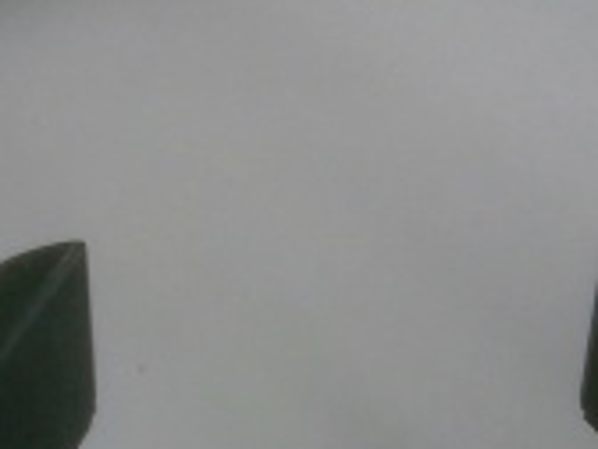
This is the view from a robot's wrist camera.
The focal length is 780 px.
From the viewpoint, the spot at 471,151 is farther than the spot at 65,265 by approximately 21.1 cm.
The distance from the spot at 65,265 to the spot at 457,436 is 16.2 cm.
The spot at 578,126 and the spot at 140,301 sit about 18.3 cm from each other.
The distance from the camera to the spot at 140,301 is 25.8 cm.
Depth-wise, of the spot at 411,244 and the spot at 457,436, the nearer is the spot at 457,436.
